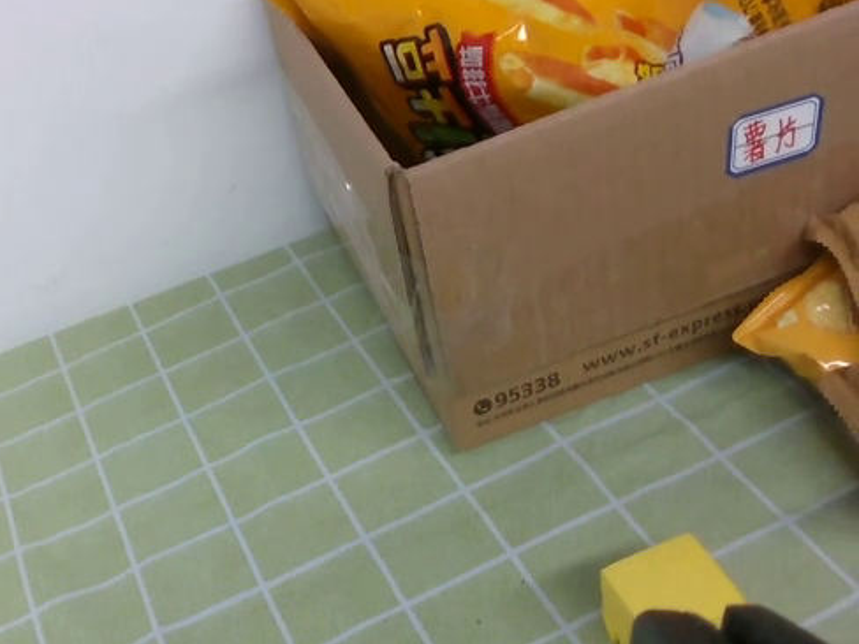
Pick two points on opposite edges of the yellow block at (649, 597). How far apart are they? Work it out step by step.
Actual size ≈ 4.7 cm
Edges: (603, 613), (723, 572)
Apparent size = √((723 - 603)² + (613 - 572)²) = 127 px
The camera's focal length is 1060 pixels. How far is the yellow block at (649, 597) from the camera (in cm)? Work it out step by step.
Depth = focal length × actual size / apparent size = 1060 × 4.7 / 127 = 39.2 cm
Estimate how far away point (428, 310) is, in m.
0.43
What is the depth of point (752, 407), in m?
0.48
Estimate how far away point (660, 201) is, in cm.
42.3
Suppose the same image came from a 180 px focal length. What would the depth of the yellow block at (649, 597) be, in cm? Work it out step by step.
Depth = focal length × actual size / apparent size = 180 × 4.7 / 127 = 6.7 cm
